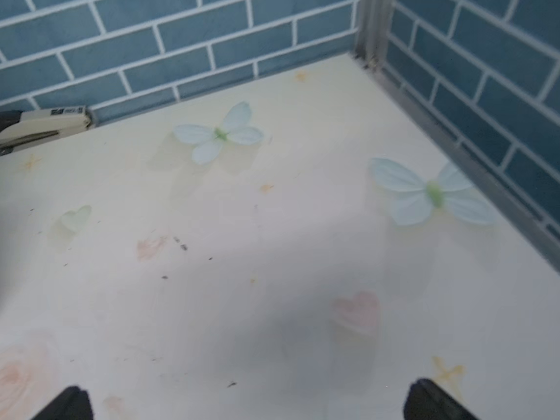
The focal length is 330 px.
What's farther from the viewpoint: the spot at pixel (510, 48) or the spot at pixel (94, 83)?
The spot at pixel (94, 83)
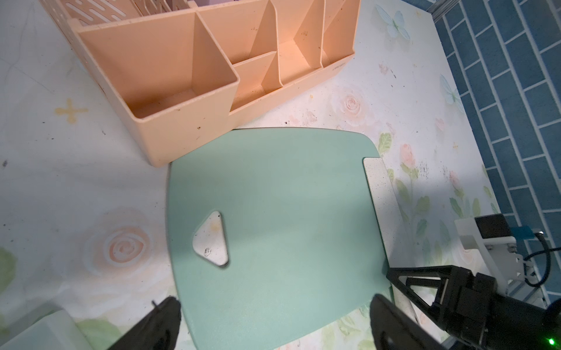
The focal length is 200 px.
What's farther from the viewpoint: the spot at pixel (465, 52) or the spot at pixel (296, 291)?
The spot at pixel (465, 52)
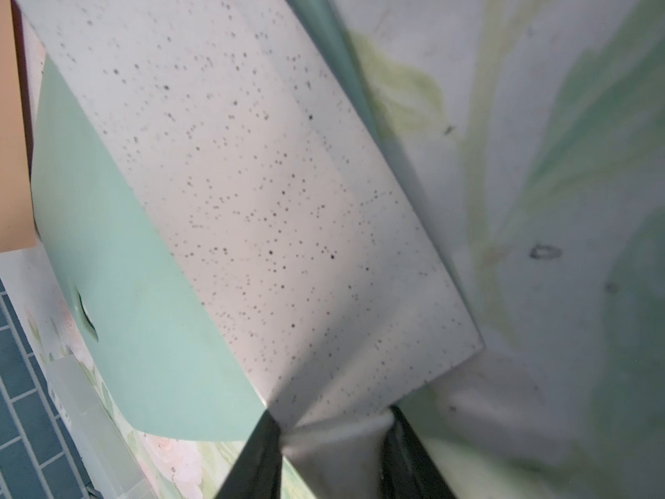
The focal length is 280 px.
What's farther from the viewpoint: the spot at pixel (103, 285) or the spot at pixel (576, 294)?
The spot at pixel (103, 285)
